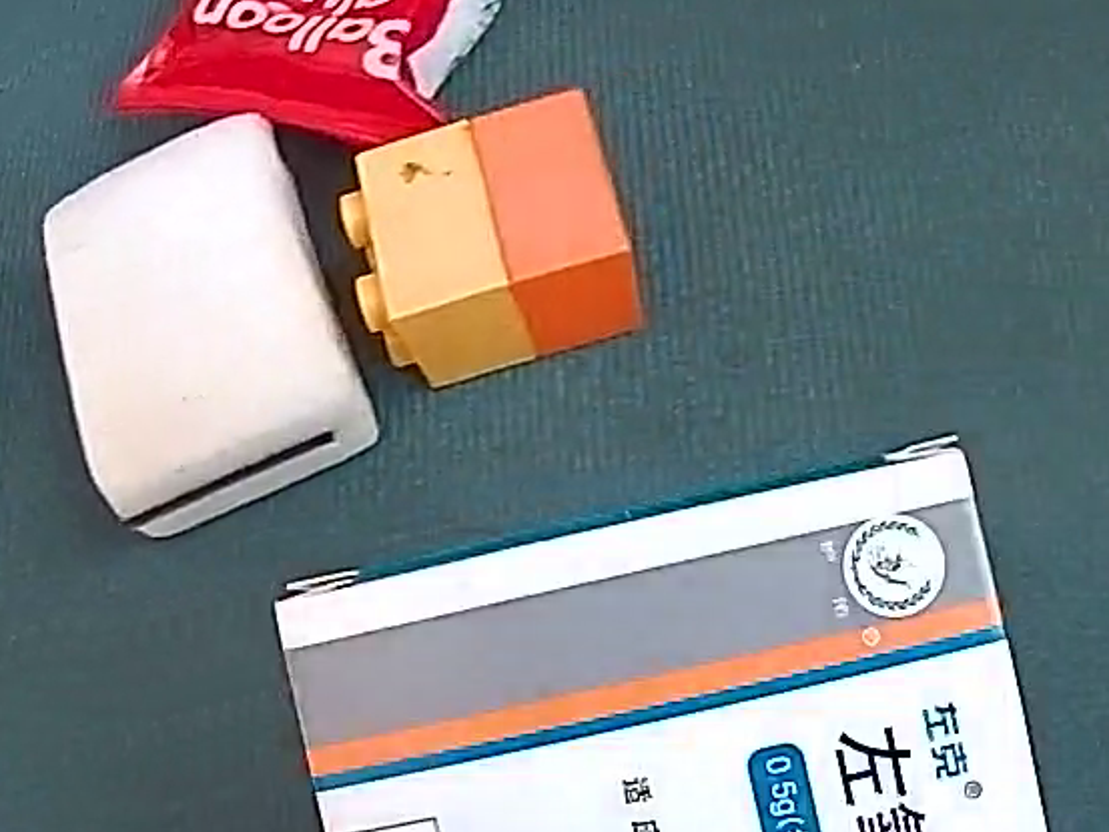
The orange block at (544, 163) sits 18 cm from the camera.
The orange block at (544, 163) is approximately 2 cm in width.
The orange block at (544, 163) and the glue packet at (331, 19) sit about 6 cm from each other.
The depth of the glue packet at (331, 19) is 19 cm.
